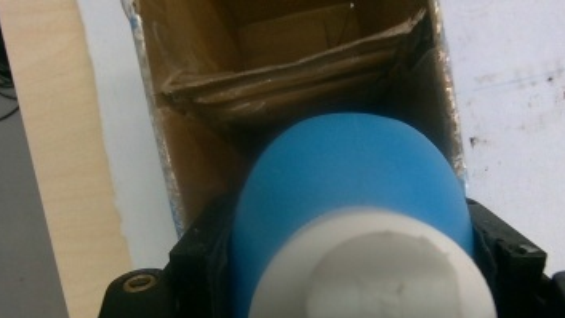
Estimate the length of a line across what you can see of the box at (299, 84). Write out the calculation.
True span ≈ 10.3 cm
Edges: (152, 116), (442, 54)
Apparent span = sqrt((442 - 152)^2 + (116 - 54)^2) = 297 px
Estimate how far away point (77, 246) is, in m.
0.328
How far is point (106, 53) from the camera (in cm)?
30.3
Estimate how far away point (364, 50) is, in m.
0.131
